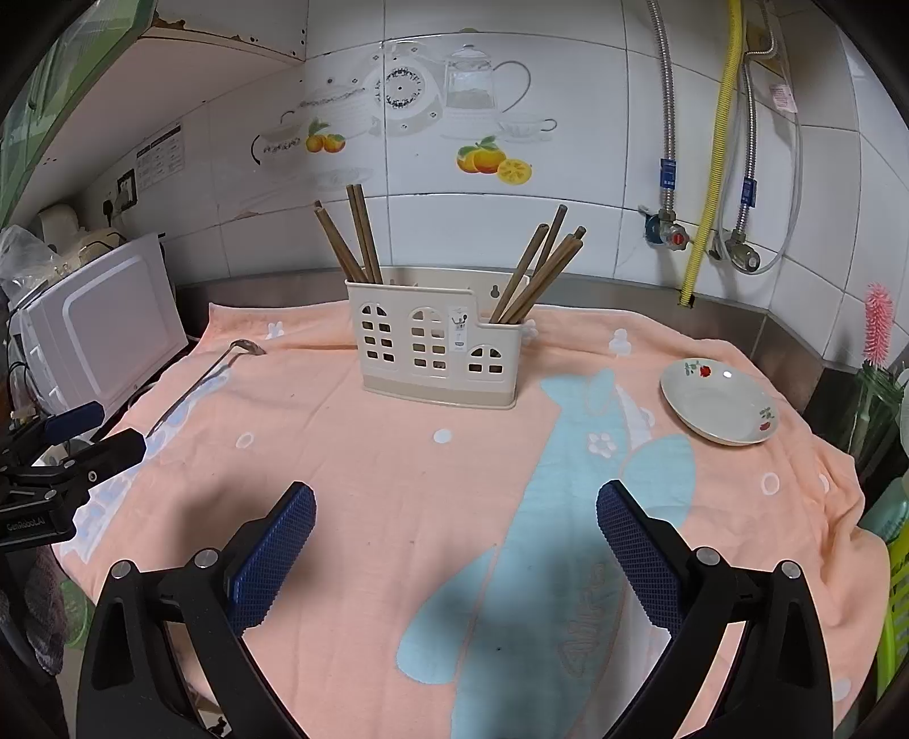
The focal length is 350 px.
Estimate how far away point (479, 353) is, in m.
0.37
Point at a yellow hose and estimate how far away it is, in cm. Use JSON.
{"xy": [686, 286], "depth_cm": 42.4}
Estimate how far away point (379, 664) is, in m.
0.18
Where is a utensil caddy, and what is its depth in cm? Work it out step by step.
Position in the image: (424, 340)
Edges: (354, 332), (521, 341)
Span in the image = sqrt((521 - 354)**2 + (341 - 332)**2) = 167 px
True span ~ 18.7 cm
Distance from the camera = focal length * true span / span in the image = 350 * 18.7 / 167 = 39.2 cm
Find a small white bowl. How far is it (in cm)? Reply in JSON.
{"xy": [714, 398], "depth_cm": 39.0}
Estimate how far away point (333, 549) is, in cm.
25.4
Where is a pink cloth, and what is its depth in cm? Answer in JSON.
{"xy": [412, 506], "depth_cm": 29.3}
